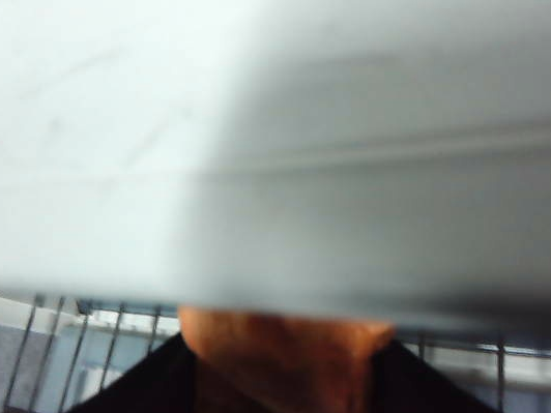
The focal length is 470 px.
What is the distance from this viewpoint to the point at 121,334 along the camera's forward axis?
0.280 meters

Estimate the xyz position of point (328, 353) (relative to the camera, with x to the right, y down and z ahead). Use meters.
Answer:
(0.010, 0.028, 0.089)

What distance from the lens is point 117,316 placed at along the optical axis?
0.892 feet

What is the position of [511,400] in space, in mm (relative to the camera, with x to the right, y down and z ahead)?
(97, 80, 191)

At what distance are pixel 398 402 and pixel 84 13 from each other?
0.085 meters

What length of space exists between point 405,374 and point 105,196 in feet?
0.219

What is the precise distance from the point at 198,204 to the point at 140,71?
0.085ft

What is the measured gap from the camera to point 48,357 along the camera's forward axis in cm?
34.5

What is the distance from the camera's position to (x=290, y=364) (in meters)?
0.089

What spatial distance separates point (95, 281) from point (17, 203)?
25 millimetres

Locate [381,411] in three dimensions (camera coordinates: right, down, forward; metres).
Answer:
(0.022, 0.043, 0.097)

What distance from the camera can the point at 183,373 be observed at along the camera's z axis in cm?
9.8

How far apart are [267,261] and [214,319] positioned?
3.8 centimetres

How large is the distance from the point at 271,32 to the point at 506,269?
34 millimetres

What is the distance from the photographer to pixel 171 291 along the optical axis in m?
0.087

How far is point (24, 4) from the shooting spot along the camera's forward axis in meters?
0.088

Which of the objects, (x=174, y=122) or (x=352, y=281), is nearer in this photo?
(x=352, y=281)

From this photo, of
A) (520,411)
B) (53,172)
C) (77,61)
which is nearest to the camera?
(77,61)

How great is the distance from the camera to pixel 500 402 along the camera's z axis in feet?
0.609

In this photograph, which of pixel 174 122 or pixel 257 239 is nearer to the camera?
pixel 257 239

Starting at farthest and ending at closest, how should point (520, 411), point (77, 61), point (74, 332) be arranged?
point (74, 332) > point (520, 411) > point (77, 61)

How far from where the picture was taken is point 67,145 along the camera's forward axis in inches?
3.49

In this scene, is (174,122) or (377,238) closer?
(377,238)
